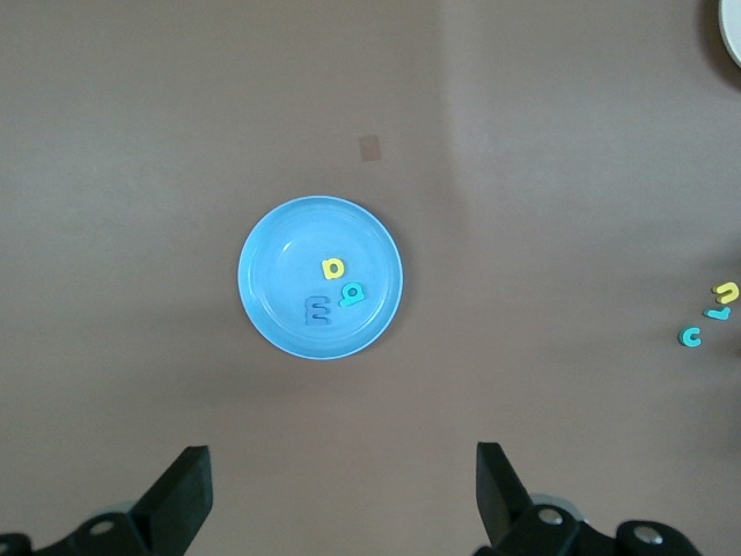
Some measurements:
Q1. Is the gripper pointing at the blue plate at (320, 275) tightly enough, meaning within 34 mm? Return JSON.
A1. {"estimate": false}

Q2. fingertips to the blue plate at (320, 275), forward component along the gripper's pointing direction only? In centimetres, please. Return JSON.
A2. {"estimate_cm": 39.8}

